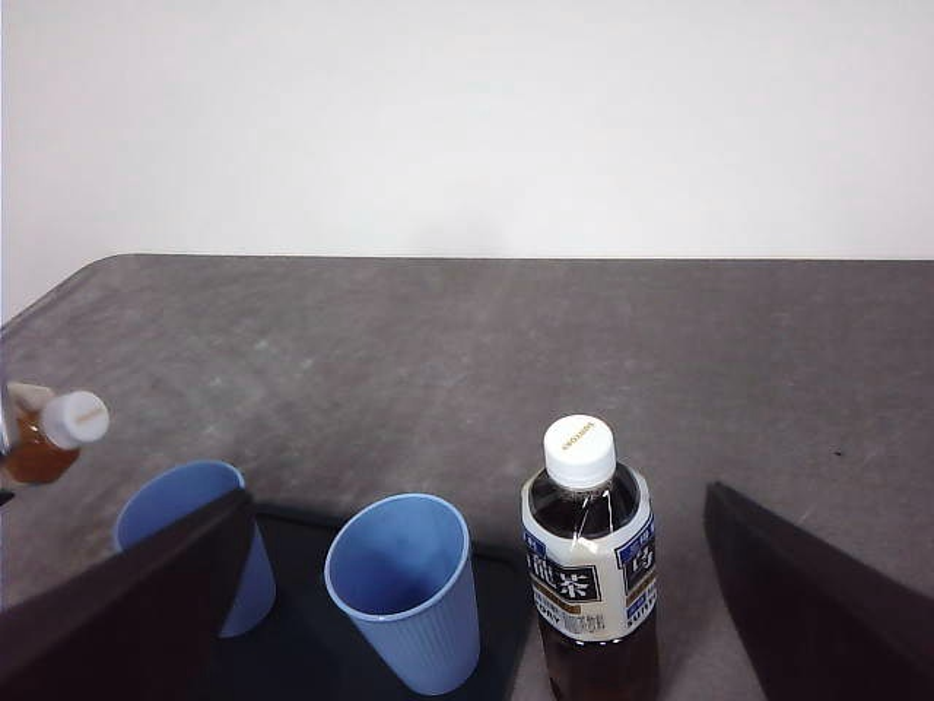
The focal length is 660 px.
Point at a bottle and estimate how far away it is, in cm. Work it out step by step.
Pixel: (588, 522)
Edges: (528, 563), (654, 555)
Size in the image = √((654 − 528)² + (563 − 555)²) = 126 px
Real size ≈ 5.8 cm
Depth = focal length × real size / size in the image = 660 × 5.8 / 126 = 30.4 cm
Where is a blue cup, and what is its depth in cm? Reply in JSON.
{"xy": [397, 565], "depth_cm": 42.1}
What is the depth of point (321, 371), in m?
0.693
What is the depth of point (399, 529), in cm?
41.0
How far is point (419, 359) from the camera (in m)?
0.683
